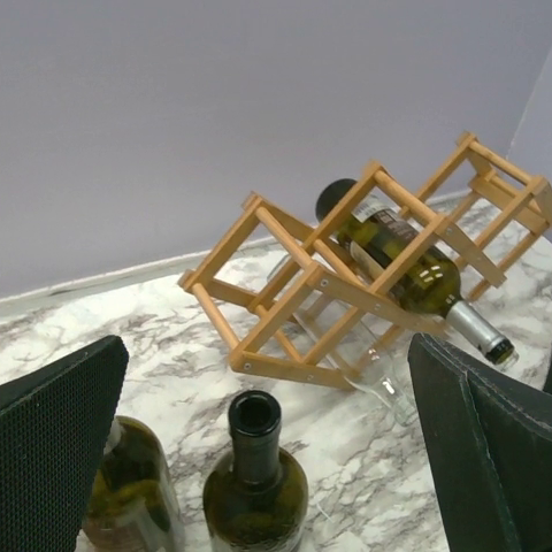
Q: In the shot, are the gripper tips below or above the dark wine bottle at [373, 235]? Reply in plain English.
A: In the shot, the gripper tips are below the dark wine bottle at [373, 235].
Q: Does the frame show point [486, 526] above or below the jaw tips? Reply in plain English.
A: In the frame, point [486, 526] is below the jaw tips.
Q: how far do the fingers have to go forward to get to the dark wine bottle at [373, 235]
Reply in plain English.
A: Approx. 32.5cm.
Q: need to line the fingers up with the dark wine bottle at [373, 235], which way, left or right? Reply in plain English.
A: right
